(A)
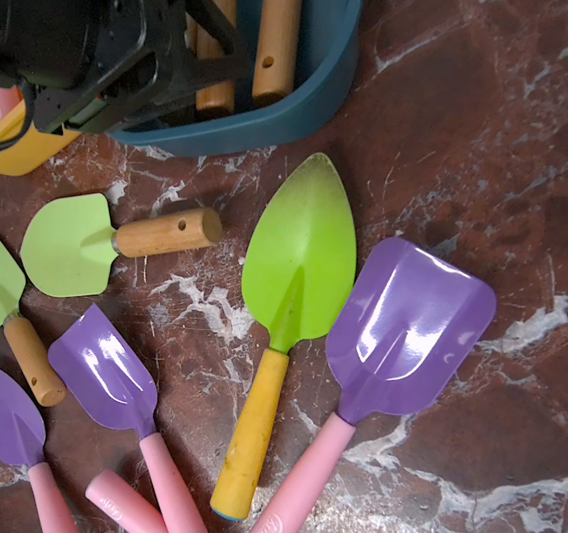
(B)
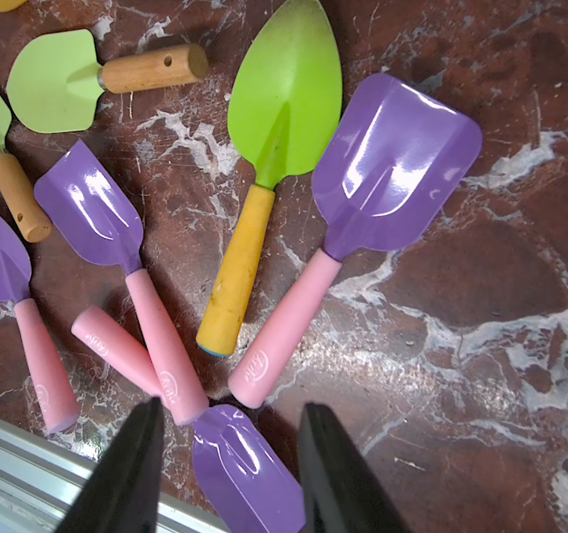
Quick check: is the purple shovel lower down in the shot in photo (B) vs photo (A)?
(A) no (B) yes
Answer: (A)
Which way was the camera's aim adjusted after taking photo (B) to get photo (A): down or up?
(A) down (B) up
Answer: (B)
